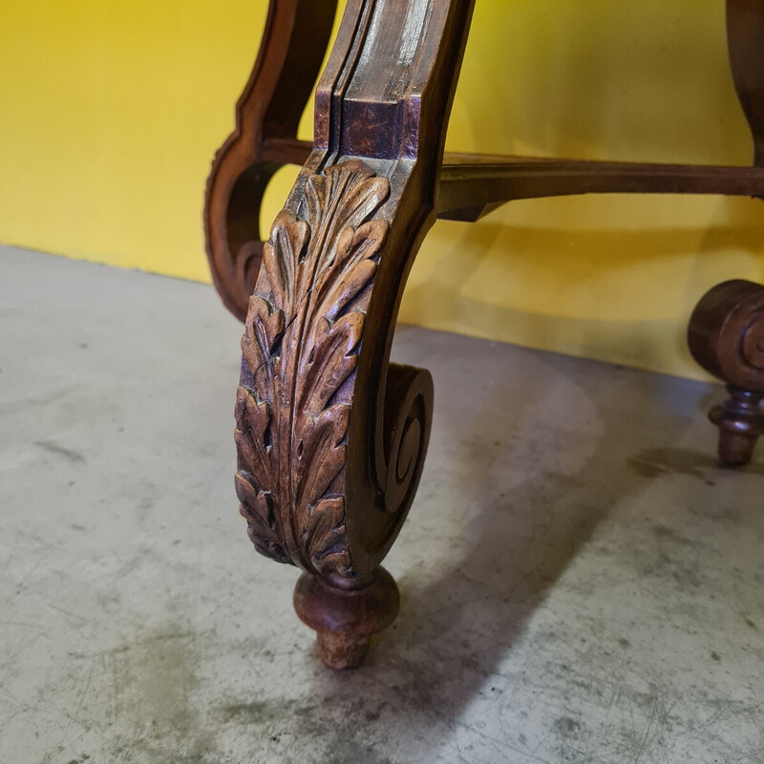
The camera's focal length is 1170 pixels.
the turned wooden foot at (346, 614) span across (inches) = 2.3
the carved spiral volute at (322, 392) / the turned wooden foot at (346, 614) distance (inches) = 6.1
lens-to-carved spiral volute at (322, 392) distance (inches) = 23.9
